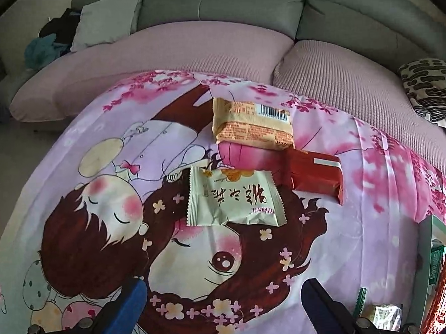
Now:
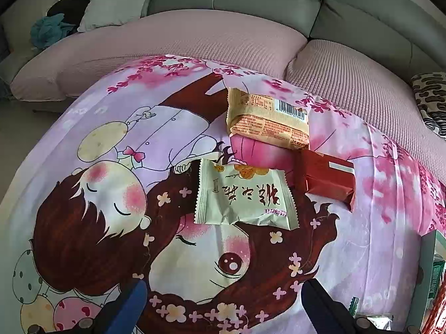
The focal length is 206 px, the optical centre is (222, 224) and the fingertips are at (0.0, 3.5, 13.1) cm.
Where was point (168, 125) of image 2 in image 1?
[159, 138]
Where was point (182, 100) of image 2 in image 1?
[172, 113]
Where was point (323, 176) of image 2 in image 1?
[308, 173]
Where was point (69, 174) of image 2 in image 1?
[72, 189]
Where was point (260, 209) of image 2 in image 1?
[247, 209]
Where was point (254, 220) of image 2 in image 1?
[243, 219]
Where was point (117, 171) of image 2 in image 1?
[115, 184]
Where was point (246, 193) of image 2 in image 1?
[233, 194]
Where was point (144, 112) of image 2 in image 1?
[138, 127]
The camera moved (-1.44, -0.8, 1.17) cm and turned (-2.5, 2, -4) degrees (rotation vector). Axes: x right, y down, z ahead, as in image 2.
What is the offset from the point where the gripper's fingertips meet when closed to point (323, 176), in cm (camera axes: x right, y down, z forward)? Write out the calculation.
Same point in image 1: (308, 173)
Lens distortion: too large to triangulate
Depth by eye: about 18.1 cm
Right of the camera: about 9.9 cm
Down from the camera: about -4.7 cm
Offset = (right, down, depth) - fingertips = (9.9, -4.7, 18.1) - (0.0, 3.5, 13.1) = (9.9, -8.2, 5.0) cm
Between the fingers? no
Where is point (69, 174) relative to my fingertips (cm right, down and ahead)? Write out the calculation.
Same point in image 1: (72, 189)
Lens distortion: too large to triangulate
Depth by eye: about 18.4 cm
Right of the camera: about -17.7 cm
Down from the camera: about -5.8 cm
Offset = (right, down, depth) - fingertips = (-17.7, -5.8, 18.4) - (0.0, 3.5, 13.1) = (-17.7, -9.3, 5.3) cm
Between the fingers? no
